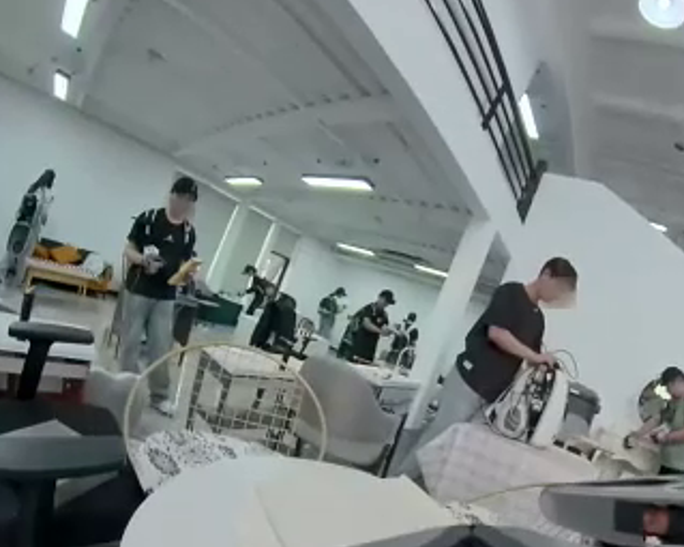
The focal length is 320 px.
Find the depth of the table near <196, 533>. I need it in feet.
1 foot
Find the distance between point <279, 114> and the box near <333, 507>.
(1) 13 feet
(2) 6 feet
1
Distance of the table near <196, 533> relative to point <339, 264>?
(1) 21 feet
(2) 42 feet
1
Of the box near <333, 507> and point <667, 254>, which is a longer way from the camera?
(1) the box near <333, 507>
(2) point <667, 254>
2
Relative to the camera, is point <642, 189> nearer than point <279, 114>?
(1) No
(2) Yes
1
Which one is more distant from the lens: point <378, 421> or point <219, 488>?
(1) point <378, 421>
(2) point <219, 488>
1
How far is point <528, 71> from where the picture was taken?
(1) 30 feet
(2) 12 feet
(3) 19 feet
2
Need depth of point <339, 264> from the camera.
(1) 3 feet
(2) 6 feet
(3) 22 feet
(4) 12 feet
3
